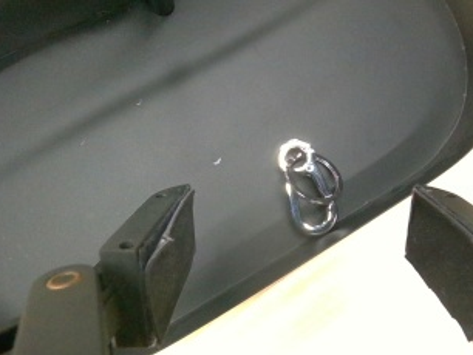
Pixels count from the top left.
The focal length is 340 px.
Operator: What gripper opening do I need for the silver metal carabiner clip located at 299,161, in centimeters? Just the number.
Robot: 2.9
